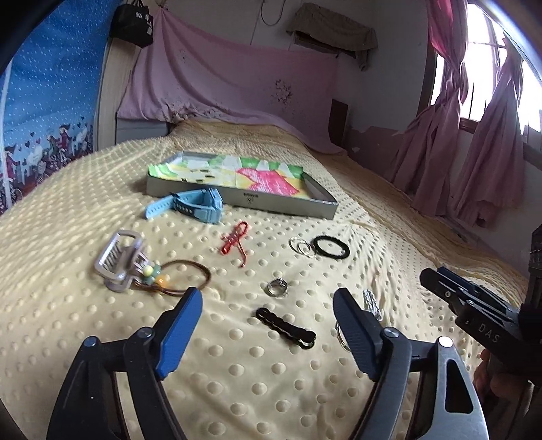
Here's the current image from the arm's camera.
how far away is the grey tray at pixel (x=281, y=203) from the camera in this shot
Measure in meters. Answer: 0.344 m
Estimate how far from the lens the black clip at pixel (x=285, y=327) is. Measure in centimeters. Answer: 16.3 cm
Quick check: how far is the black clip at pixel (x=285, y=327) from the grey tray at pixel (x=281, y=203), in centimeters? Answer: 22.3 cm
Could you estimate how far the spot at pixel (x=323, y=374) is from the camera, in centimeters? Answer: 13.4 cm
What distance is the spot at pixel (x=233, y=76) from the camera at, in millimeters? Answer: 1323 mm
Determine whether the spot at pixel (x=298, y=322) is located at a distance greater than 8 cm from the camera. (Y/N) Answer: Y
